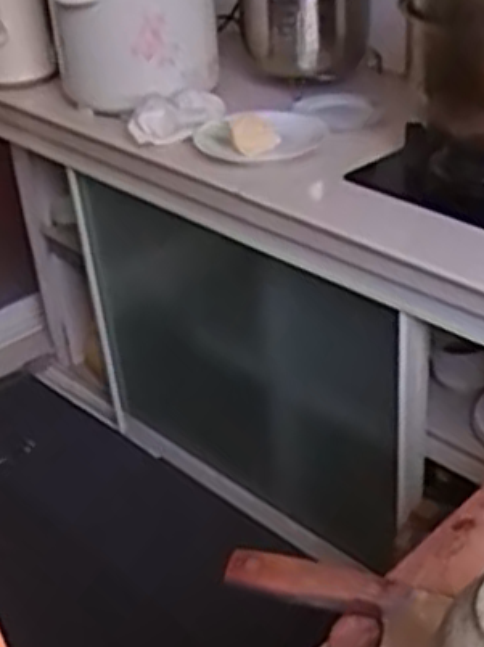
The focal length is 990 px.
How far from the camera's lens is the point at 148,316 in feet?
6.06

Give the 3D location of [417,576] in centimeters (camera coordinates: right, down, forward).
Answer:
(12.8, 18.6, 70.7)

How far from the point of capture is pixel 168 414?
1946 mm

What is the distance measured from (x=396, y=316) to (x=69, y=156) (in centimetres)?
76.1

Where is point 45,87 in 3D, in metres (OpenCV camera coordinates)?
(-0.343, -0.412, 1.800)

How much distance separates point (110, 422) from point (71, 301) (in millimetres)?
297

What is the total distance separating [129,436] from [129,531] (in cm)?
22.2

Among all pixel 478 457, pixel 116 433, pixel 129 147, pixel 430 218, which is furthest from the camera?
pixel 116 433

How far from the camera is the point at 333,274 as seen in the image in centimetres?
139.0

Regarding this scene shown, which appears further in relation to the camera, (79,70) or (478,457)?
(79,70)

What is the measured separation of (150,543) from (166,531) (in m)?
0.04

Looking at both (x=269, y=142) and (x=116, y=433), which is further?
(x=116, y=433)

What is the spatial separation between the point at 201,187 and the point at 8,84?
1.779 ft

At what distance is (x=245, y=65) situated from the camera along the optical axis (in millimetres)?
1824

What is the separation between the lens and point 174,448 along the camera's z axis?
6.446 ft

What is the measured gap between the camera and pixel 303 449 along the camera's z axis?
65.33 inches

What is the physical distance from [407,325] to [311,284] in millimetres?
198

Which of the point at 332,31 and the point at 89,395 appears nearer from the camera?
the point at 332,31

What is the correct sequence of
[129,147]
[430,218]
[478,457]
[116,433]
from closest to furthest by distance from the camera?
[430,218] → [478,457] → [129,147] → [116,433]

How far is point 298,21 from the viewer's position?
1694 mm

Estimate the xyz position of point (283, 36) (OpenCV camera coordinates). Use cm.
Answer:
(7.2, -48.4, 170.7)

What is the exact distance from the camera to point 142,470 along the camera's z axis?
2.00 metres

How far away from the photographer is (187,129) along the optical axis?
155.3 centimetres
